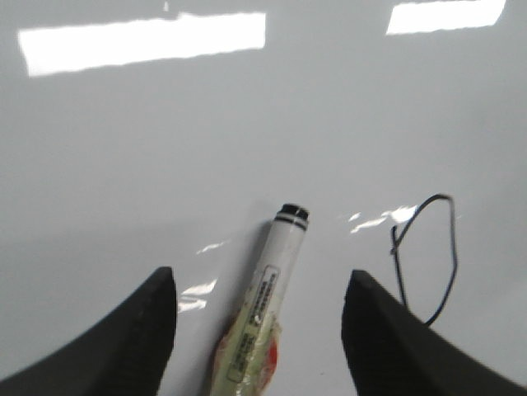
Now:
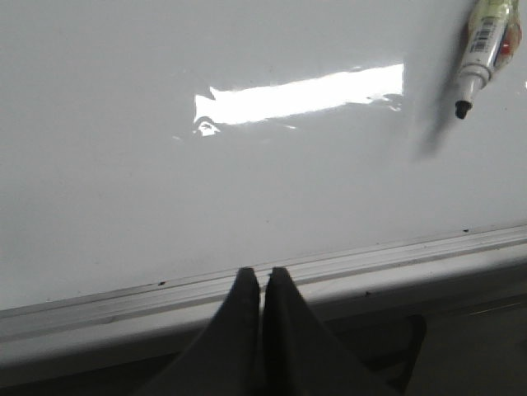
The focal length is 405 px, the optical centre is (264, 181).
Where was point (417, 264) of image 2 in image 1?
out of view
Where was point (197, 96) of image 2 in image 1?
out of view
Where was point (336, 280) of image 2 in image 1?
out of view
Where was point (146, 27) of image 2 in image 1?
out of view
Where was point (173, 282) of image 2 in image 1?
out of view
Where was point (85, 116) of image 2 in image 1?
out of view
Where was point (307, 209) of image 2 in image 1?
out of view
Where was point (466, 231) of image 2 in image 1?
out of view
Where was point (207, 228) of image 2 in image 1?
out of view
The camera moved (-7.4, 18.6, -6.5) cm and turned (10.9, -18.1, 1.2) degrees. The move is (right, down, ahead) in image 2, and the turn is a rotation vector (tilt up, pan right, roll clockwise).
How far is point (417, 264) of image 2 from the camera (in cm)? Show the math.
Match in image 1: out of view, so can't triangulate
Depth by eye ≈ 17.8 cm
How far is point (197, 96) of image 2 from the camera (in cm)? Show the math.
Match in image 1: out of view, so can't triangulate
Depth by eye ≈ 18.4 cm
